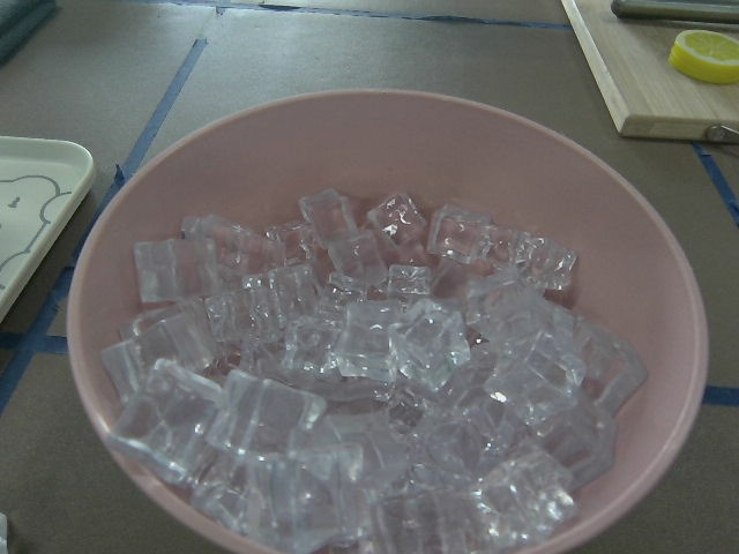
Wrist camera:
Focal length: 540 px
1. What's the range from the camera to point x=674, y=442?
Approximately 14.3 cm
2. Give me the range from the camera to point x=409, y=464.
Approximately 17.2 cm
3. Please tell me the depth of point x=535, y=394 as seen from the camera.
Approximately 18.2 cm
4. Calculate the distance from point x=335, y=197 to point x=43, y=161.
Approximately 21.9 cm
